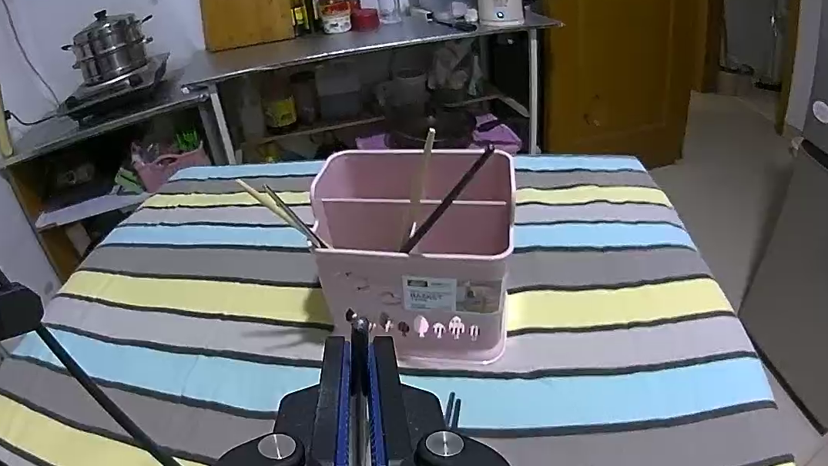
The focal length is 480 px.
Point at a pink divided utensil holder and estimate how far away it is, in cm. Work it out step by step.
Location: (440, 298)
Endpoints: (314, 255), (508, 257)
Apparent span = √((508 − 314)² + (257 − 255)²) = 194 px
Real span ≈ 13.6 cm
Depth = focal length × real span ÷ apparent span = 480 × 13.6 ÷ 194 = 33.6 cm
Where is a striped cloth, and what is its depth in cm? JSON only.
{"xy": [628, 370], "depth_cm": 31.6}
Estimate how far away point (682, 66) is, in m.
1.612
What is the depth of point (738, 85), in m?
2.503
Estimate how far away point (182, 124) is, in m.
1.348
